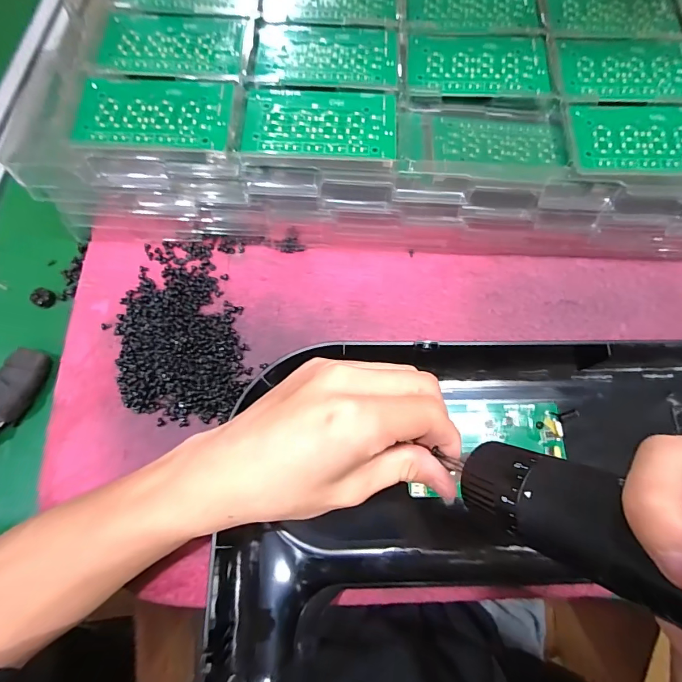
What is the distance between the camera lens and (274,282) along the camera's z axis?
321 mm

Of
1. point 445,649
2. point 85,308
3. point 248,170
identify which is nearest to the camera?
point 248,170

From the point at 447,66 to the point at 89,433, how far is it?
14.67 inches

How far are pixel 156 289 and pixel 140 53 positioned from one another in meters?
0.175

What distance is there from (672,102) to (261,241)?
12.91 inches

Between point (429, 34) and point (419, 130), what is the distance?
0.297ft

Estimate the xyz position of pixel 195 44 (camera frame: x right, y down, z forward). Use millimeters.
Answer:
(-110, -225, 305)

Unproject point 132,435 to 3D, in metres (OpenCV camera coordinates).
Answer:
(-0.142, 0.064, 0.285)

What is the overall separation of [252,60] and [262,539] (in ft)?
1.102

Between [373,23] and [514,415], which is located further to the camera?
[373,23]

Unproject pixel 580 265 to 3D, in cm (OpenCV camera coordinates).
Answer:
(19.7, -6.3, 32.7)

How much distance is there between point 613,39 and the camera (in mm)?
312

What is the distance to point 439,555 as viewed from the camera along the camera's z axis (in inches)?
10.30

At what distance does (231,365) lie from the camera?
0.976ft

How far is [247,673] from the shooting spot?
0.780 ft

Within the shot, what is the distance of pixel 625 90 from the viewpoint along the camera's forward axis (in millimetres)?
298

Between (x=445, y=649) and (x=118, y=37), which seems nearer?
(x=118, y=37)

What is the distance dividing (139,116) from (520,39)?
0.965 ft

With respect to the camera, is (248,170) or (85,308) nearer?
(248,170)

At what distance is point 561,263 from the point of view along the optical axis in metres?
0.328

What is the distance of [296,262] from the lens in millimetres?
328

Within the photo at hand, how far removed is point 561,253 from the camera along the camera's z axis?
327 millimetres

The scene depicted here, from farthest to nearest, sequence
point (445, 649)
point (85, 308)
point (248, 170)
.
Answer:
1. point (445, 649)
2. point (85, 308)
3. point (248, 170)
